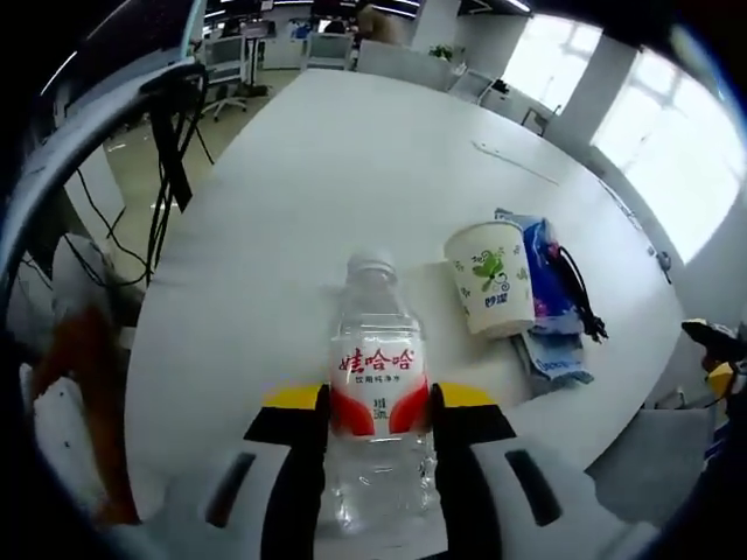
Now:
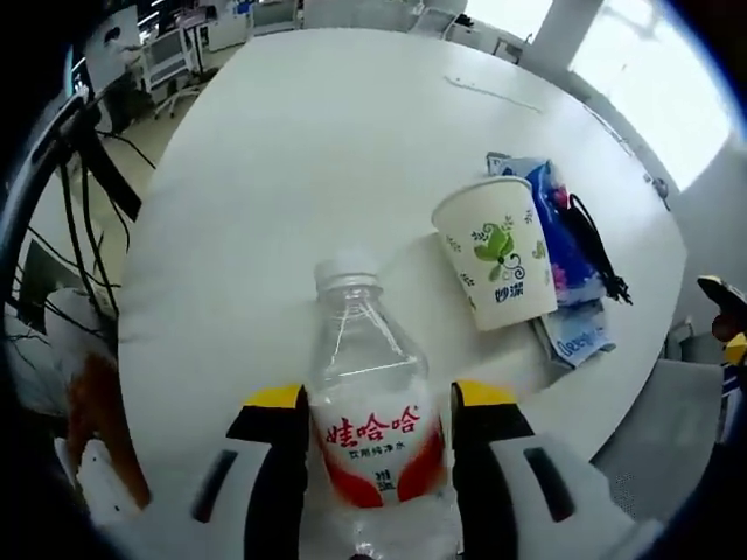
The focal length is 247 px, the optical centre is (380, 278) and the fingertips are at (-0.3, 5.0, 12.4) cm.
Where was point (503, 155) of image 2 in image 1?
[507, 212]
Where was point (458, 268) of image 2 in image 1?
[459, 284]
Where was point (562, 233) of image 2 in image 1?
[548, 277]
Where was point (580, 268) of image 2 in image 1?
[560, 302]
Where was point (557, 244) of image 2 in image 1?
[542, 283]
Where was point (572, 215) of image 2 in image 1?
[558, 262]
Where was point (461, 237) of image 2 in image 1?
[465, 260]
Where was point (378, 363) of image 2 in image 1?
[388, 317]
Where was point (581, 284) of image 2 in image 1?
[560, 314]
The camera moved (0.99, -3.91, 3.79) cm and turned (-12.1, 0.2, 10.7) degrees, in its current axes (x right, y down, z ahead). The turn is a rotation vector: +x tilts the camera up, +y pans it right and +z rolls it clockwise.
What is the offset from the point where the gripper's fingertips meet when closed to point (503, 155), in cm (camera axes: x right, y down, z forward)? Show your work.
Same point in image 1: (507, 212)
Lens distortion: too large to triangulate
Depth by eye ≈ 20.4 cm
Right of the camera ≈ 12.4 cm
Down from the camera ≈ -12.3 cm
Offset = (right, down, depth) − fingertips = (12.4, -12.3, 20.4) − (-0.3, 5.0, 12.4) = (12.7, -17.3, 8.0) cm
Between the fingers? no
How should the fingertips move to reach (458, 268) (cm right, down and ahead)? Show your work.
Same point in image 1: (459, 284)
Lens distortion: small
Without the rotation = (459, 284) rotated by (12.1, -0.2, -10.7) degrees = (455, 216)
Parallax in y = 216 − 268 = -52 px
Pixels from centre = 216 − 278 = -62 px
Depth = (focal length × move down − pixels from centre × move ahead) ÷ parallax = (247 × (-3.91) − (-62) × 3.79) ÷ (-52) = (-965.77 − (-234.98)) ÷ (-52) = -730.79 ÷ (-52) = 14.1 cm
Right of the camera ≈ 4.6 cm
Down from the camera ≈ -0.6 cm
Offset = (right, down, depth) − fingertips = (4.6, -0.6, 14.1) − (-0.3, 5.0, 12.4) = (4.9, -5.6, 1.7) cm
Between the fingers? no
